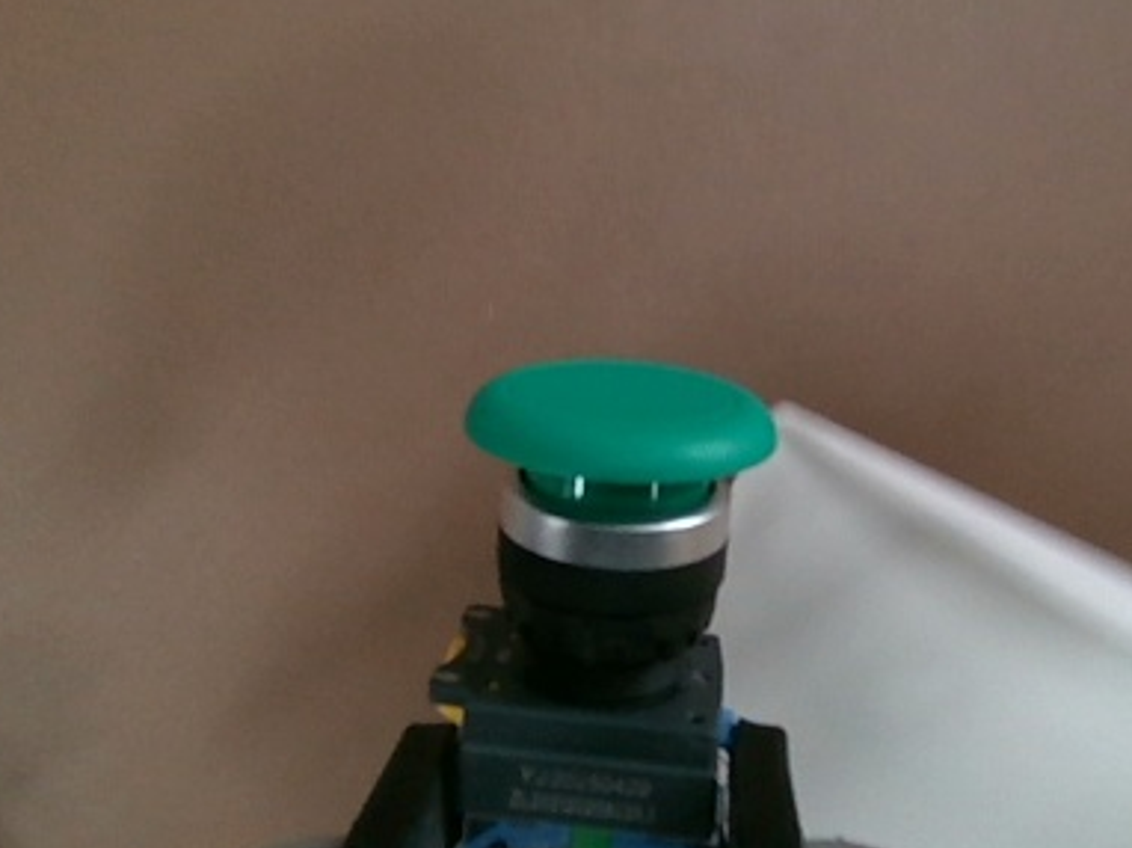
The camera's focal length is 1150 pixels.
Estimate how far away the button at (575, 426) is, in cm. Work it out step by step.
Real span ≈ 3.9 cm
Opposite edges: (469, 412), (772, 453)
Span in the image = sqrt((772 - 469)^2 + (453 - 412)^2) = 306 px
Depth = focal length * real span / span in the image = 1150 * 3.9 / 306 = 14.7 cm
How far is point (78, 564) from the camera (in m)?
0.375
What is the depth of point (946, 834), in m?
0.302
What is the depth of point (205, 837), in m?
0.389
